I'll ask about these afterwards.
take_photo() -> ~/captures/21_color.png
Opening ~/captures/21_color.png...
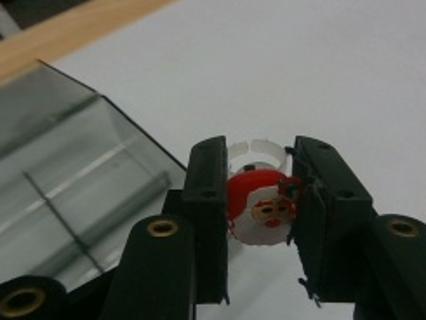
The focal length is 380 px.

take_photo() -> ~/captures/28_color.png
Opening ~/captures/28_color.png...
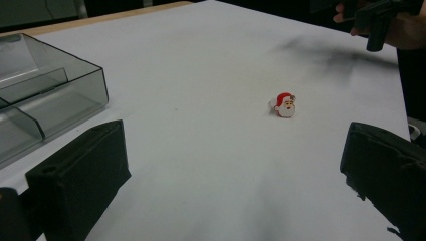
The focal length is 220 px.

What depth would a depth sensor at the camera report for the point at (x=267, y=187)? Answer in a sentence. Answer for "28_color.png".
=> The camera is separated from the point at (x=267, y=187) by 6.5 inches.
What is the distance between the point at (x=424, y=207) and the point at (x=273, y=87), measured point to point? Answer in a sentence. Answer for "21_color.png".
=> The point at (x=273, y=87) lies at a distance from the point at (x=424, y=207) of about 5.3 inches.
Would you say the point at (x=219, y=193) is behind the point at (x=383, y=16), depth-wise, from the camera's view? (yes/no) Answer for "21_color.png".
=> No
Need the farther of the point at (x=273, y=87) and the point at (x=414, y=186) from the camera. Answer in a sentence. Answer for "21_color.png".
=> Between the point at (x=273, y=87) and the point at (x=414, y=186), the more distant from the lens is the point at (x=273, y=87).
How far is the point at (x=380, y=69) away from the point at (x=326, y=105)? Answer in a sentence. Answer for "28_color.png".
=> The direct distance between the point at (x=380, y=69) and the point at (x=326, y=105) works out to 7.8 inches.
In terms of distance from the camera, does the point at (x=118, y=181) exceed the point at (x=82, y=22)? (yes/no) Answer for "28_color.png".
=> No
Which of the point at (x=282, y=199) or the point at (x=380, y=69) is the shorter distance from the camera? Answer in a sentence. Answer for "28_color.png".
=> Of the point at (x=282, y=199) and the point at (x=380, y=69), the lower depth value goes to the point at (x=282, y=199).
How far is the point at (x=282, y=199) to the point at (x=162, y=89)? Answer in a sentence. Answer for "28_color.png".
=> The 3D distance between the point at (x=282, y=199) and the point at (x=162, y=89) comes to 6.8 inches.
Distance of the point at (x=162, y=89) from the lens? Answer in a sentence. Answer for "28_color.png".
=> From where the picture was taken, the point at (x=162, y=89) is about 10.0 inches away.
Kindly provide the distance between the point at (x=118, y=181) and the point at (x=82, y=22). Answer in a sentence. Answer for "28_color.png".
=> The point at (x=118, y=181) and the point at (x=82, y=22) sit about 17.0 inches from each other.
